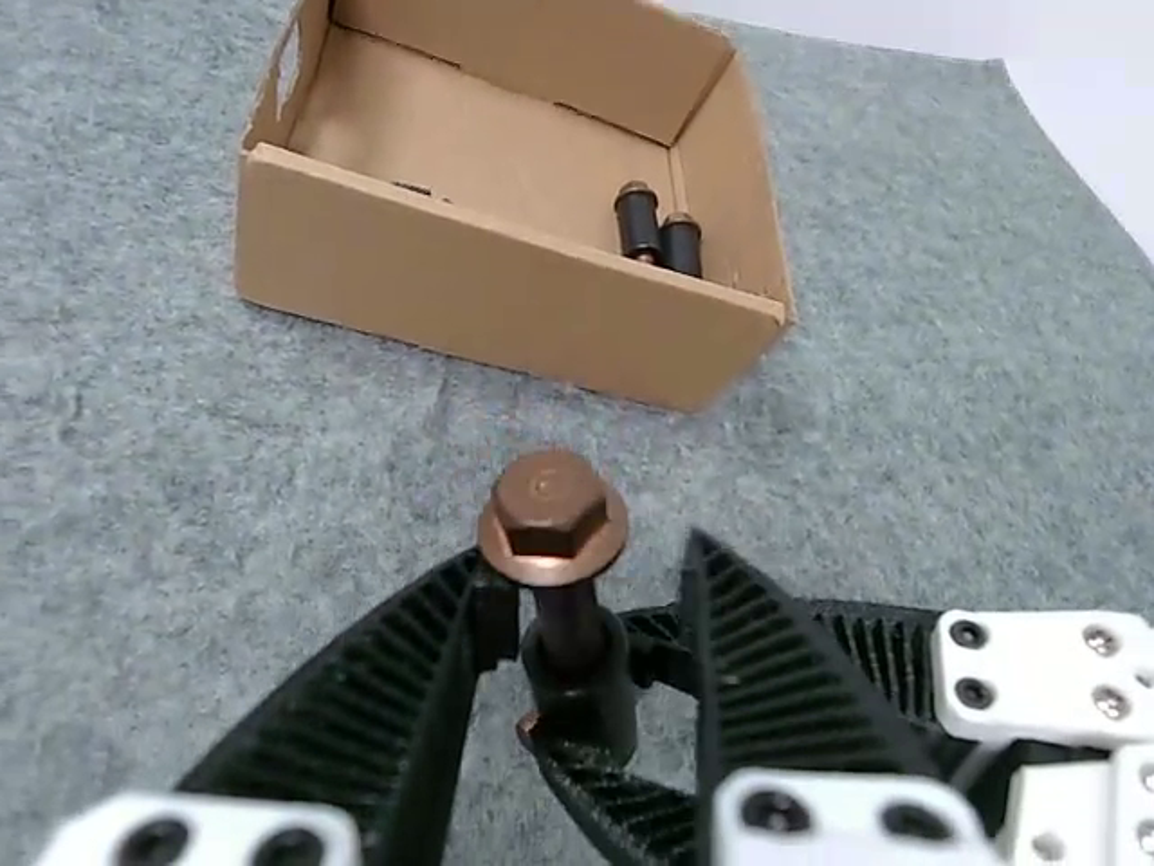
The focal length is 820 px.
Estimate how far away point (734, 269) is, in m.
0.335
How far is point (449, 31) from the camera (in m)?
0.382
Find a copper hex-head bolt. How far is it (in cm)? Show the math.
Position in the image: (554, 511)
Edge pixels: (520, 583), (626, 516)
Size in the image = sqrt((626 - 520)^2 + (583 - 516)^2) = 125 px
True size: about 1.8 cm
Distance from the camera = focal length * true size / size in the image = 820 * 1.8 / 125 = 11.8 cm
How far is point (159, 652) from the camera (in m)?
0.227
